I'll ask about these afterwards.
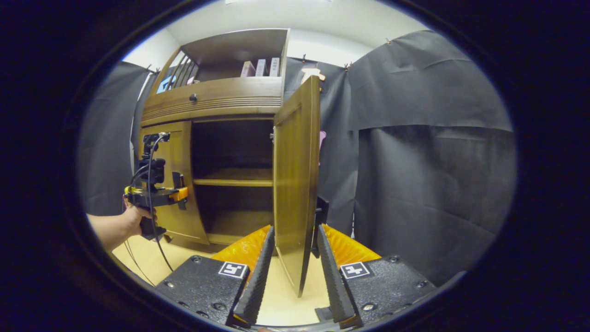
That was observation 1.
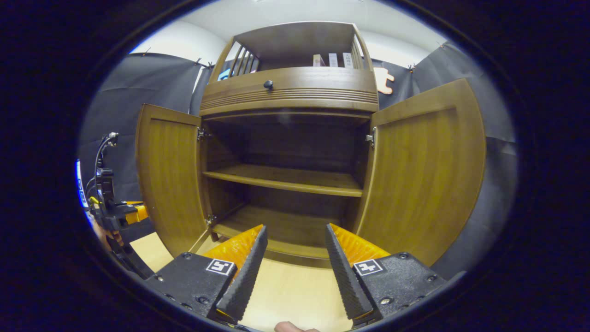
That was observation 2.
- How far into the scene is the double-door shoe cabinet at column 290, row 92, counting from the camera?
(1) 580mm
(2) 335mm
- (2)
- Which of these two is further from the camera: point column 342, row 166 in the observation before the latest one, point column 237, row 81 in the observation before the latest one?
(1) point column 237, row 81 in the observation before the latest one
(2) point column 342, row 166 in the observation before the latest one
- (2)
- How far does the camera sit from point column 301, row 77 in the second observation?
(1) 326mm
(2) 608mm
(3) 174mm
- (1)
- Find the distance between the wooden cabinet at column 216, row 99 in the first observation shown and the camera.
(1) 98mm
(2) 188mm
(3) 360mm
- (3)
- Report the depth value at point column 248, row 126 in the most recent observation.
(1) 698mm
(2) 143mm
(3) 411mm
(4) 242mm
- (1)
